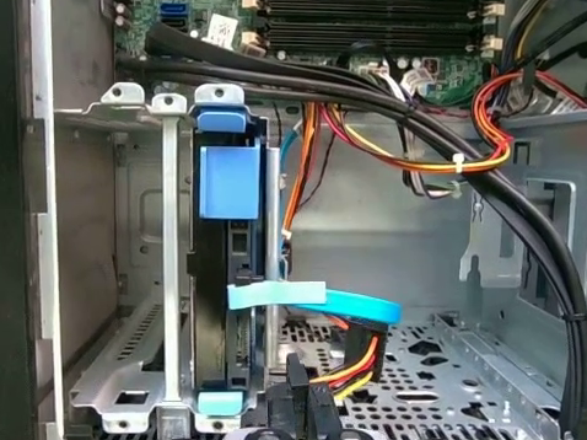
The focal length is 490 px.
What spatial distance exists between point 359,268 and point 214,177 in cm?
19.3

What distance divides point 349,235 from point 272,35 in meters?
0.143

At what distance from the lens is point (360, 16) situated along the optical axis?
0.989 ft

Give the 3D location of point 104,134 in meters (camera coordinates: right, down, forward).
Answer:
(-0.117, -0.053, 0.294)

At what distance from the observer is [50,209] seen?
0.163 meters

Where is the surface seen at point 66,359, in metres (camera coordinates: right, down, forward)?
(-0.104, 0.064, 0.218)

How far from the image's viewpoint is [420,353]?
297mm

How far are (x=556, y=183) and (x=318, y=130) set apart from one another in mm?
127

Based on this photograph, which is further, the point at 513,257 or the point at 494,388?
the point at 513,257

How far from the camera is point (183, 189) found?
0.606 ft

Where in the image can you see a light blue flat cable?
[307, 299]

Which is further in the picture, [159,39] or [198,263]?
[159,39]

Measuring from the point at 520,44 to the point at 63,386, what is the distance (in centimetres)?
31.5

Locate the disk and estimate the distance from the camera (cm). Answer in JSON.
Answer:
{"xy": [227, 278], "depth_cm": 18.4}

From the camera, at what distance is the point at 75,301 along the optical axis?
9.42 inches

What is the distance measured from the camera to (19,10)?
0.491ft

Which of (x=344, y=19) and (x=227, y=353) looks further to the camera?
(x=344, y=19)

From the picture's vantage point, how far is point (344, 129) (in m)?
0.251

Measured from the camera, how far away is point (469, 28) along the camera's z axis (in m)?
0.308
